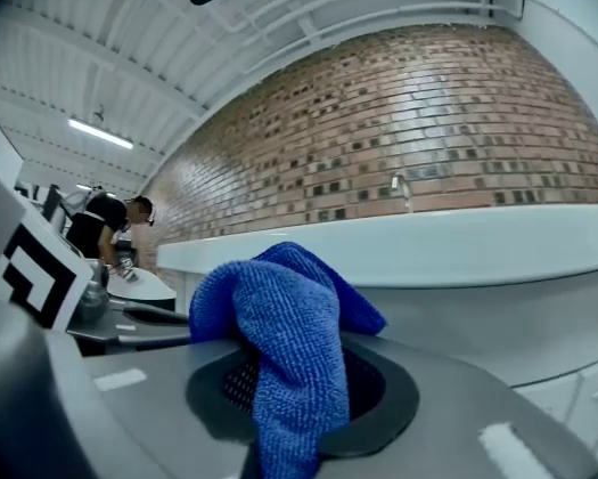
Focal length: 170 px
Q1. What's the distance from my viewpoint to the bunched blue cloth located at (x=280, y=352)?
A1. 5.8 cm.

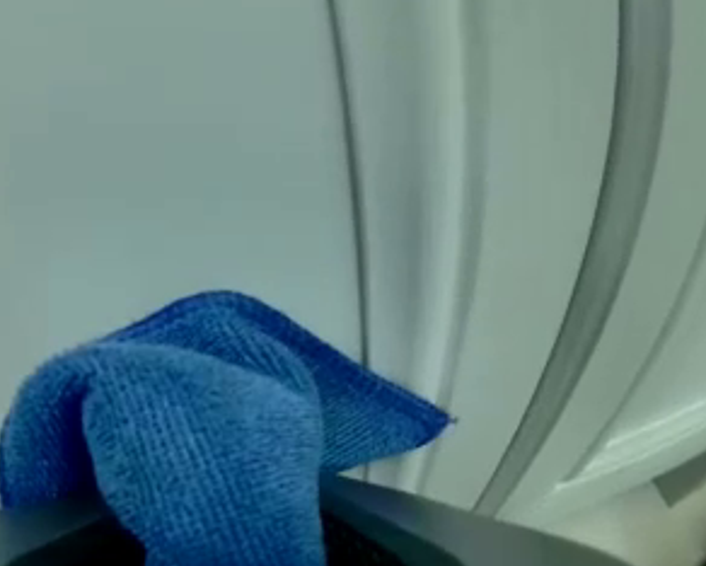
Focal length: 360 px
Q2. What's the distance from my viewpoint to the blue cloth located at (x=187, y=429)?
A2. 6.4 cm.

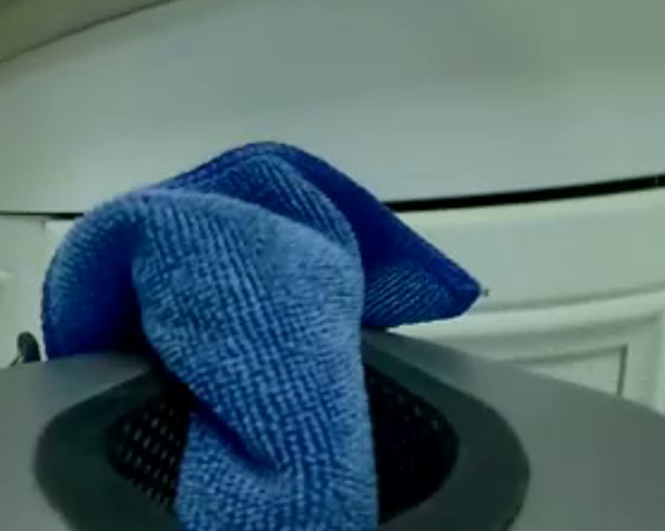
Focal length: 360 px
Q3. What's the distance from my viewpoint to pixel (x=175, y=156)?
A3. 12.8 cm.

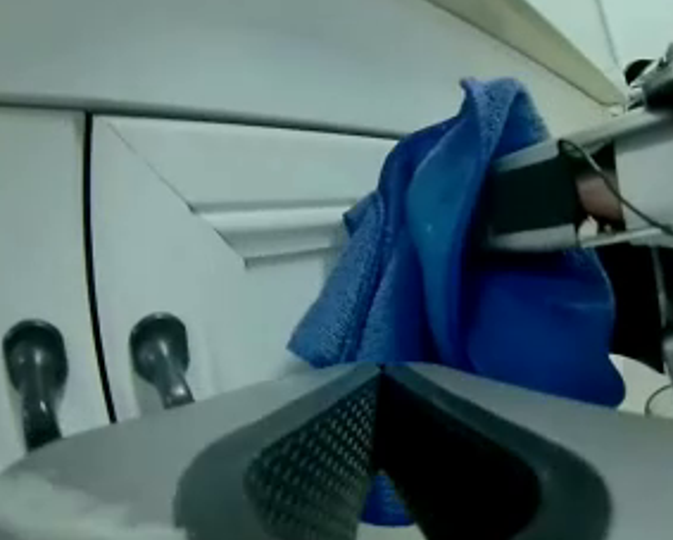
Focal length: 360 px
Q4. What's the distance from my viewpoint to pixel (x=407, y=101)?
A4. 16.3 cm.

